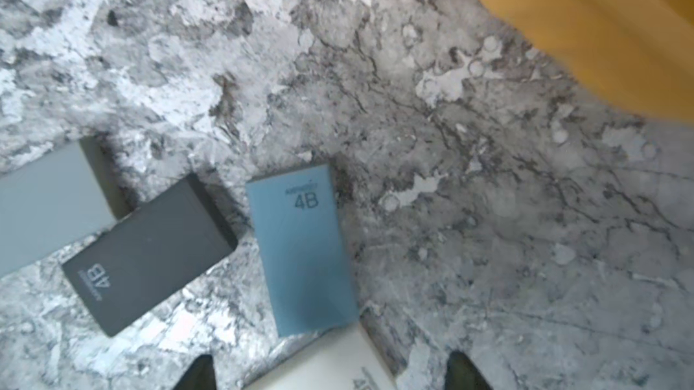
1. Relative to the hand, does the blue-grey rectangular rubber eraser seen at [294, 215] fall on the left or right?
Left
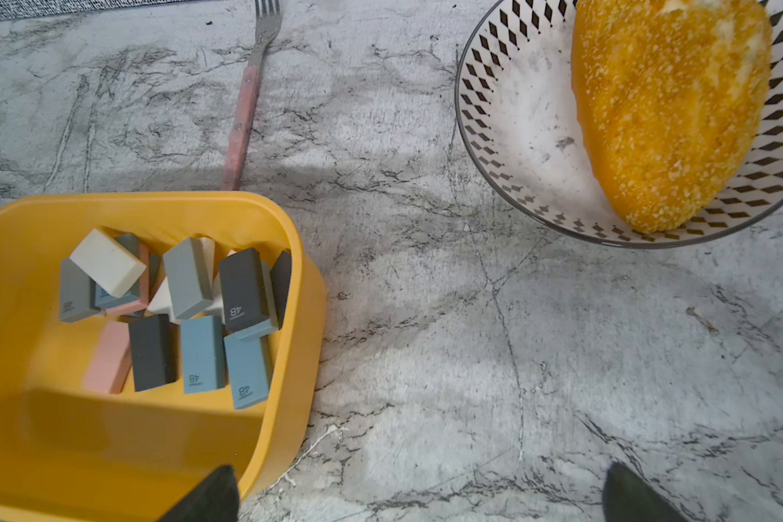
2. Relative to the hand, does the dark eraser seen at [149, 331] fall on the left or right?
Left
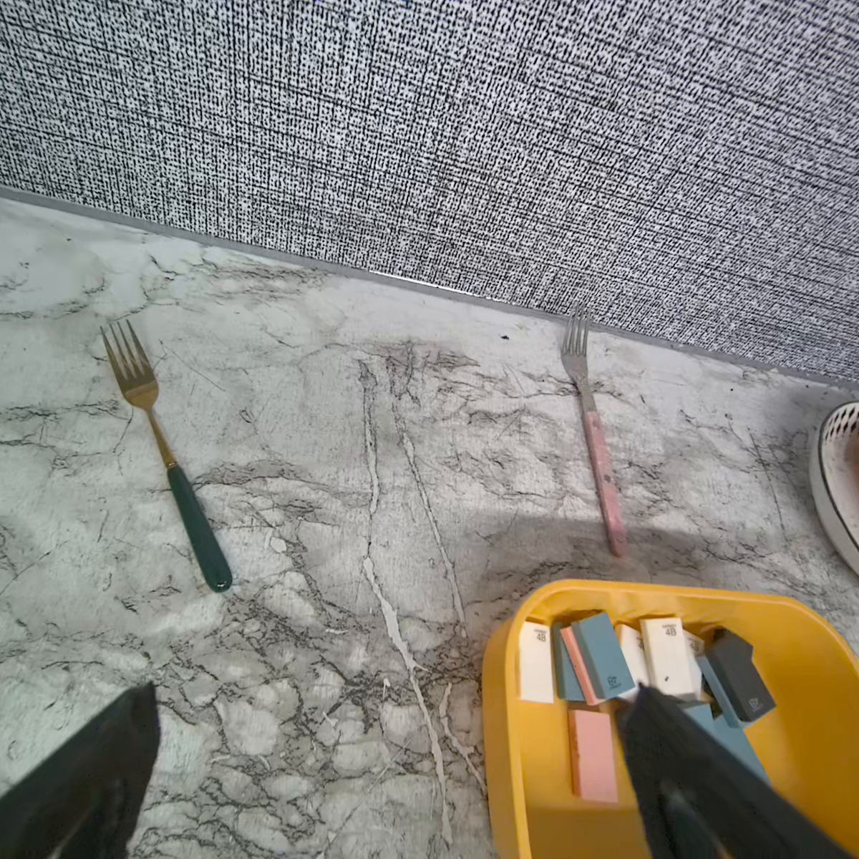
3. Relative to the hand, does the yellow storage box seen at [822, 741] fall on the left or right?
Right
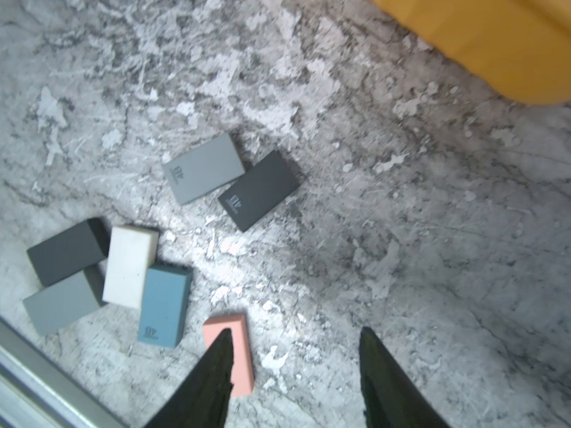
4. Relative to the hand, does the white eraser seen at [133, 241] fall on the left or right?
Left
